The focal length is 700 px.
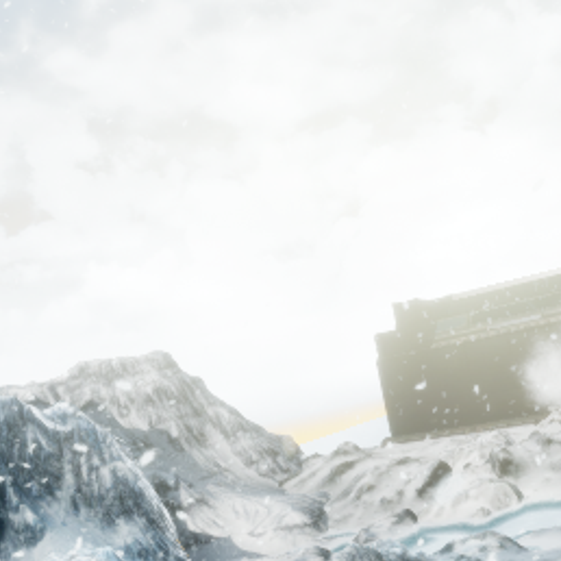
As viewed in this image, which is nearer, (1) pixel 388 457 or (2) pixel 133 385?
(1) pixel 388 457

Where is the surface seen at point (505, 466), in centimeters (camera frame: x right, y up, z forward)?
(574, -456, 1770)

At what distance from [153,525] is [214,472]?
4.10 meters

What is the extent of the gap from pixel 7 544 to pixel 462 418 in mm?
13872

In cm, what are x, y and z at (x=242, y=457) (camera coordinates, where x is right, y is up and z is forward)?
(-95, -540, 2363)

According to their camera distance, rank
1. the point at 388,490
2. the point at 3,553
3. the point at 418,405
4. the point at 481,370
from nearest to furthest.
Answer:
the point at 3,553 → the point at 388,490 → the point at 481,370 → the point at 418,405

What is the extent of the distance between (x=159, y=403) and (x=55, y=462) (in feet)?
15.2

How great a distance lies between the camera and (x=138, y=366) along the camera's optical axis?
2544 centimetres

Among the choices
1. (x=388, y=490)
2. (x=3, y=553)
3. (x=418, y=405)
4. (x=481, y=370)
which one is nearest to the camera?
(x=3, y=553)

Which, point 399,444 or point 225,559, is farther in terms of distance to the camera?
point 399,444

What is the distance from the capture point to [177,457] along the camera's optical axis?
74.2 feet

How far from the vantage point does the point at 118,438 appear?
2214 centimetres

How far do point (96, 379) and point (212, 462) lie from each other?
16.2 ft

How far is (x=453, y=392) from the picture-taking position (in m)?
24.3

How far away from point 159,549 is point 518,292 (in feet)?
48.5

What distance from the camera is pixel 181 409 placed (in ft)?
79.4

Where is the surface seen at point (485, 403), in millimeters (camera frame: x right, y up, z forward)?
(7053, -4037, 23563)

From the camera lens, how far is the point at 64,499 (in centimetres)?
1895

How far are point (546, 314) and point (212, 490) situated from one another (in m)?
11.7

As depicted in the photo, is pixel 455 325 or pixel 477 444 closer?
pixel 477 444

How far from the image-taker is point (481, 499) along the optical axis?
16563 millimetres

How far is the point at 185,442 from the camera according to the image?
23.3 metres

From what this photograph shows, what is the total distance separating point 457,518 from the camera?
648 inches
